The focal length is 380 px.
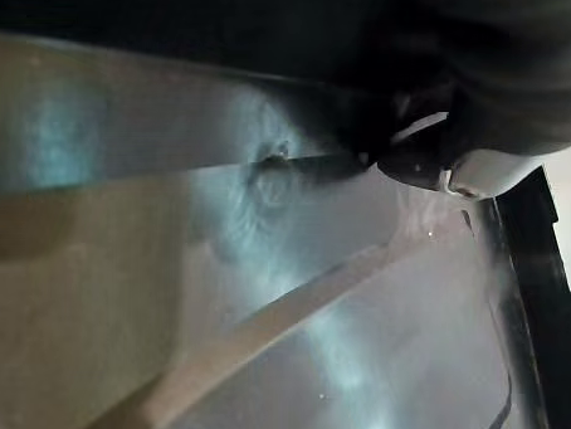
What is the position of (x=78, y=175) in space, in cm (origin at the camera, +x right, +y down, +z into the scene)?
(-3.8, -0.7, 6.9)

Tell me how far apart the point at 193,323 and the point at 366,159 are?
66mm

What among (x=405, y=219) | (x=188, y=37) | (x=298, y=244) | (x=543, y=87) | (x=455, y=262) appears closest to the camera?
(x=543, y=87)

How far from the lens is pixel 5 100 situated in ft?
0.196

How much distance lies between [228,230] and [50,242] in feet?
0.120

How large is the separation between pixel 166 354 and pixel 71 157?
0.045 m

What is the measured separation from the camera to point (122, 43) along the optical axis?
2.78 inches

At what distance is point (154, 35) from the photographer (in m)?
0.073

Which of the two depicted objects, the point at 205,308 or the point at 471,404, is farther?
the point at 471,404

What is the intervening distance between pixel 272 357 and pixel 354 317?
30 millimetres

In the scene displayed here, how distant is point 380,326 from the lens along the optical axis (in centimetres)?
12.5

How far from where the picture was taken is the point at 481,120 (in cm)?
6.5

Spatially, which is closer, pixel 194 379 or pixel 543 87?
pixel 543 87

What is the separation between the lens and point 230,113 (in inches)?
3.64

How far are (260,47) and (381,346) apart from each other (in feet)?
0.326

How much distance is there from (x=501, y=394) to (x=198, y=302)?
6.49 inches

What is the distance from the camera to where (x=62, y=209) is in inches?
2.86

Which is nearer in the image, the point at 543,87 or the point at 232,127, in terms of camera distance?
the point at 543,87

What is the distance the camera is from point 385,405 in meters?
0.132

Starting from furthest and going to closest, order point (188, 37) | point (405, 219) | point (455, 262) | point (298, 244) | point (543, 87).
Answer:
point (455, 262)
point (405, 219)
point (298, 244)
point (188, 37)
point (543, 87)

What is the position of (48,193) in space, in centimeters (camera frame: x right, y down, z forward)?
(-4.4, -0.4, 7.0)

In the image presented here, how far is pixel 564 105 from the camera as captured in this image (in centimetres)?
4.8

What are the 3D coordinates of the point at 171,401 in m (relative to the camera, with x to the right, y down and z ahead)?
(-0.023, 0.038, 0.080)
